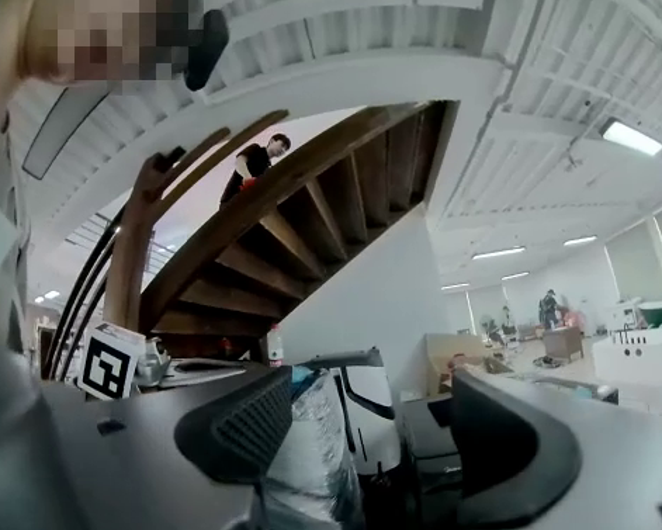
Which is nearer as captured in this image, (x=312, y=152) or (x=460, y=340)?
(x=312, y=152)

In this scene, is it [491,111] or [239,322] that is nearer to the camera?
[491,111]

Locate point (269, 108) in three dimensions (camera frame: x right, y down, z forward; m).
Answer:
(-0.350, -0.816, 0.991)

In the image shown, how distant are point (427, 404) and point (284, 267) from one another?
4.261 feet

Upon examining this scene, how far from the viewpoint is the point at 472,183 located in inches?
76.71

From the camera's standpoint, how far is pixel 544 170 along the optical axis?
159.5 centimetres

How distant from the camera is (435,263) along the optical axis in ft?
6.43

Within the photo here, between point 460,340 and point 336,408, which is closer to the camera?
point 336,408

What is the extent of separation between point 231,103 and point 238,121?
115 mm

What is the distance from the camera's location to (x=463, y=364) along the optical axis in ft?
3.73

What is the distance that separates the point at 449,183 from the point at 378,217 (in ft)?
2.30

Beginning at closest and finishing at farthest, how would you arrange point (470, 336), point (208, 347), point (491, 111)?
point (491, 111) < point (208, 347) < point (470, 336)

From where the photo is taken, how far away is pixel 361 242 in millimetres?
2037

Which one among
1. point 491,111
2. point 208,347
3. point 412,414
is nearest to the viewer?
point 412,414

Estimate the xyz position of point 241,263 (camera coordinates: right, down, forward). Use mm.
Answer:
(-508, -9, 1187)

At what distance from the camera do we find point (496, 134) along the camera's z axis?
3.598ft

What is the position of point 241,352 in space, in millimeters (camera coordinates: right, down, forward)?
(-899, 840, 1975)

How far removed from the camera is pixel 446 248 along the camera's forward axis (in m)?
3.71

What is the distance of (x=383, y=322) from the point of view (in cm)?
188.3

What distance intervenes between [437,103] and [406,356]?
6.647 feet

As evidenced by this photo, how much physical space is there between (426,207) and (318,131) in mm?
1451

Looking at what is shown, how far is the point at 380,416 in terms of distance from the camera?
1.17m

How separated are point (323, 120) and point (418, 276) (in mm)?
1558
